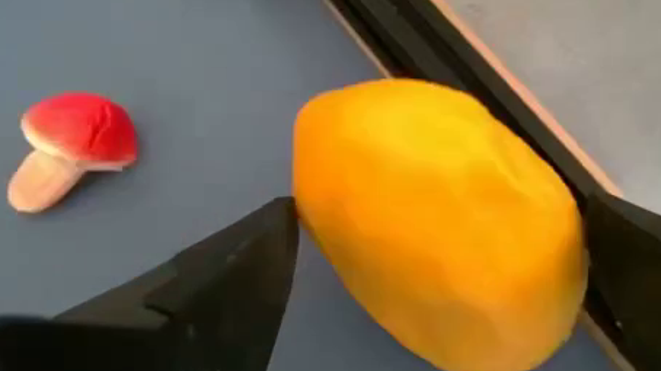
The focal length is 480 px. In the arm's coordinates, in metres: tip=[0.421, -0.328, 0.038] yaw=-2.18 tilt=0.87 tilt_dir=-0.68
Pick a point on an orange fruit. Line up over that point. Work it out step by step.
Orange fruit: pixel (433, 223)
Spot straight below the gripper: (435, 221)
Offset right in the picture ≈ -0.003 m
Offset up in the picture ≈ -0.007 m
Picture right, in the arm's axes = (cos(yaw), sin(yaw)) = (cos(-2.18), sin(-2.18)) = (-0.572, -0.820)
Picture up, in the arm's axes = (-sin(yaw), cos(yaw)) = (0.820, -0.572)
Move = offset right × picture right + offset up × picture up = -0.003 × (-0.572, -0.820) + (-0.007) × (0.820, -0.572) = (-0.004, 0.006) m
New position = tip + move = (0.421, -0.328) + (-0.004, 0.006) = (0.417, -0.322) m
Length of the move = √((-0.004)² + 0.006²) = 0.007 m
Lined up before moving (within 0.02 m)? 0.007 < 0.02, so yes
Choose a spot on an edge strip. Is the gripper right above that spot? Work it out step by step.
Edge strip: pixel (405, 19)
Spot straight below the gripper: (435, 221)
Offset right in the picture ≈ -0.004 m
Offset up in the picture ≈ 0.075 m
Picture right, in the arm's axes = (cos(yaw), sin(yaw)) = (cos(-2.18), sin(-2.18)) = (-0.572, -0.820)
Picture up, in the arm's axes = (-sin(yaw), cos(yaw)) = (0.820, -0.572)
Move = offset right × picture right + offset up × picture up = -0.004 × (-0.572, -0.820) + 0.075 × (0.820, -0.572) = (0.064, -0.040) m
New position = tip + move = (0.421, -0.328) + (0.064, -0.040) = (0.485, -0.368) m
Length of the move = √(0.064² + (-0.040)²) = 0.075 m
Lined up (within 0.02 m)? 0.075 ≥ 0.02, so no
